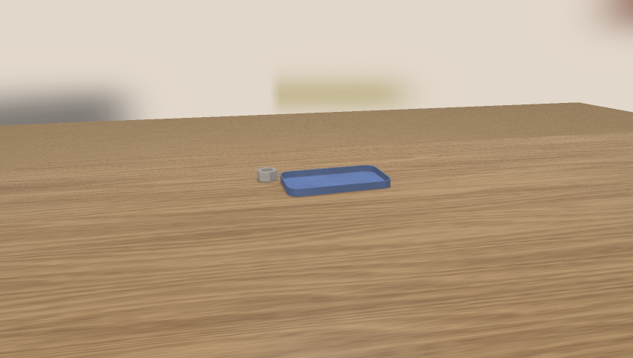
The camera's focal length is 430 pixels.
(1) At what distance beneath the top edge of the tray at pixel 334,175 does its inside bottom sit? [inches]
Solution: 0.4 in.
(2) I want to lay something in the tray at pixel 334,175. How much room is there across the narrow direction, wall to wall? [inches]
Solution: 3.8 in.
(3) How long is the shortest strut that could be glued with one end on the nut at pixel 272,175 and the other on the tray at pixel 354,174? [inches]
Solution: 0.3 in.
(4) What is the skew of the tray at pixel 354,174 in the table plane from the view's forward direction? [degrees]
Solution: 76 deg.
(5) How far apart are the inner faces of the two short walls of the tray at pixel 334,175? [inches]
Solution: 6.9 in.
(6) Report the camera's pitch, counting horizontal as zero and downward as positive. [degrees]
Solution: 18 deg.
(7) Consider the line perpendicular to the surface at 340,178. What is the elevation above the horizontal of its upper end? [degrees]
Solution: 90 deg.
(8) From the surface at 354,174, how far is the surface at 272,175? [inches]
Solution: 5.9 in.
